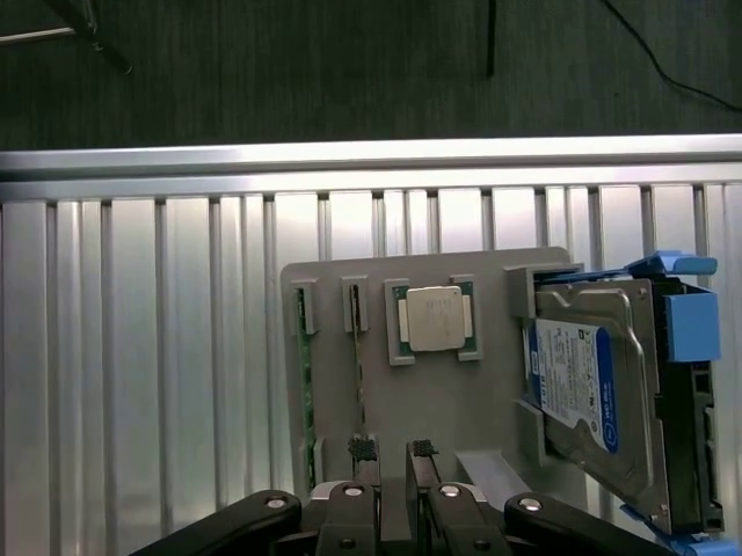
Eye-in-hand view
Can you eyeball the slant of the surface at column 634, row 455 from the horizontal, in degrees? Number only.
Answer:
89
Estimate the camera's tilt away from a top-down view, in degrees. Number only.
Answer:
3
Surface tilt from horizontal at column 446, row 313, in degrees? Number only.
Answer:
0
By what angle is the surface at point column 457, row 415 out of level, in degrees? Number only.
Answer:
1
